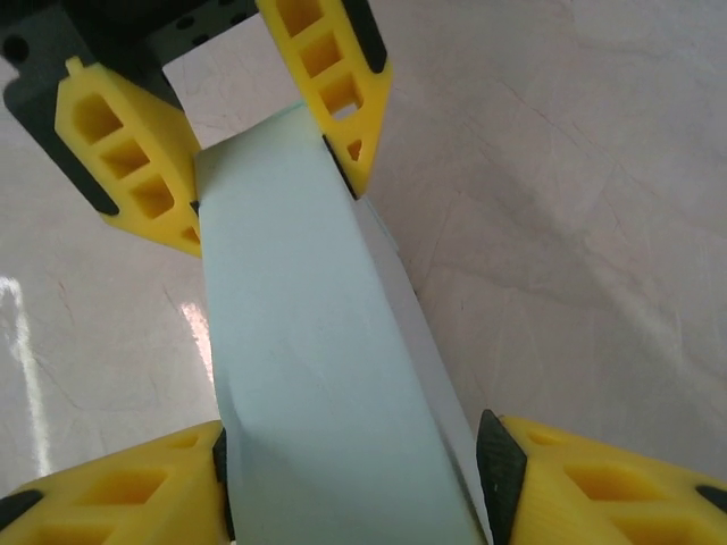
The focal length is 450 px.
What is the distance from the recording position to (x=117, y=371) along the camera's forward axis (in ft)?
0.815

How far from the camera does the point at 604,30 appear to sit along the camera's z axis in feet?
0.789

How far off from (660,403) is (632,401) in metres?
0.011

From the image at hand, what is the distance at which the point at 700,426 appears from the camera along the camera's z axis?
178 mm

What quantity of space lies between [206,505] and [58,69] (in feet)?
0.344

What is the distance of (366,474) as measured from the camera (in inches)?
3.15

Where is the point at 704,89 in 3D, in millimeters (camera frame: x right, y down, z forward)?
(171, -91, 218)

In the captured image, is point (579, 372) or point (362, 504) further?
point (579, 372)

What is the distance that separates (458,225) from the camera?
0.227 metres

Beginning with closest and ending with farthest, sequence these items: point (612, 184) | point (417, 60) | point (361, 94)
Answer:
1. point (361, 94)
2. point (612, 184)
3. point (417, 60)

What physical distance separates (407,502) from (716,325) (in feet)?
0.596

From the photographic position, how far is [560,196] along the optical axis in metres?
0.219

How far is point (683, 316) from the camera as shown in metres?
0.191

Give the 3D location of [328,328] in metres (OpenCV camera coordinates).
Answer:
(-0.006, 0.012, 0.096)

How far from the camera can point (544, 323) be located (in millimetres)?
203

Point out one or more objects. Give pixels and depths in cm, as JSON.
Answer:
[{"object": "paper box", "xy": [308, 363], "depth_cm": 9.3}]

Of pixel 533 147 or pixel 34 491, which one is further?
pixel 533 147

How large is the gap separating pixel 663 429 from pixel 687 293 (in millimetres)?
60
